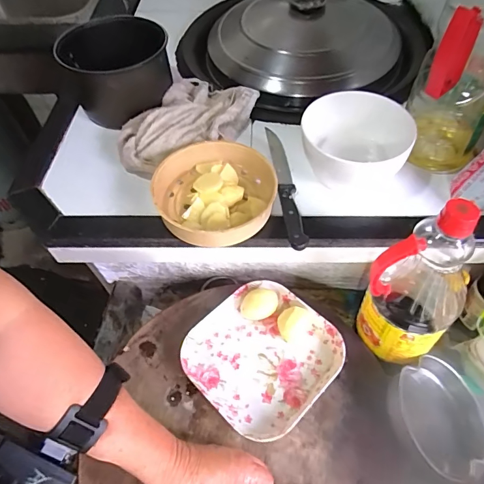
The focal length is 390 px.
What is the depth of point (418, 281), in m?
0.420
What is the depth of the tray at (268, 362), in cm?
51.3
